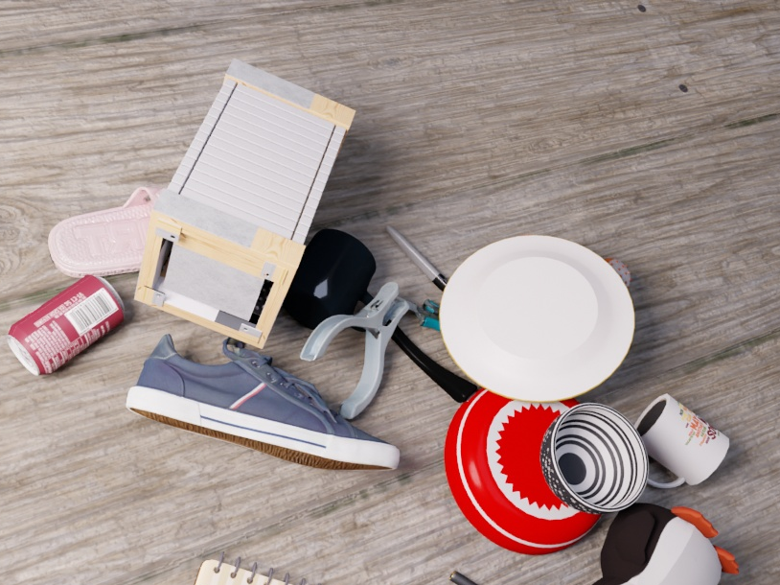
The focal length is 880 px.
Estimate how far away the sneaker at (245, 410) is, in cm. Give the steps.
Edge pixels: (140, 372), (399, 450)
Real size parallel to the image plane ≈ 29.1 cm
Apparent size = sqrt((399 - 140)^2 + (450 - 372)^2) = 270 px
Depth = focal length * real size / apparent size = 880 * 29.1 / 270 = 94.8 cm
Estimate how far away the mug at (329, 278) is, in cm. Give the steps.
Edge pixels: (348, 233), (308, 329)
Real size parallel to the image plane ≈ 12.2 cm
Apparent size = sqrt((348 - 308)^2 + (329 - 233)^2) = 104 px
Depth = focal length * real size / apparent size = 880 * 12.2 / 104 = 103.2 cm
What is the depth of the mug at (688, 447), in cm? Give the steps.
Edge pixels: (638, 418), (713, 473)
Real size parallel to the image plane ≈ 11.5 cm
Apparent size = sqrt((713 - 638)^2 + (473 - 418)^2) = 93 px
Depth = focal length * real size / apparent size = 880 * 11.5 / 93 = 108.8 cm
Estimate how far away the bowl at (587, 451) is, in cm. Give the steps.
Edge pixels: (593, 402), (593, 513)
Real size parallel to the image plane ≈ 12.3 cm
Apparent size = 513 - 402 = 111 px
Depth = focal length * real size / apparent size = 880 * 12.3 / 111 = 97.5 cm
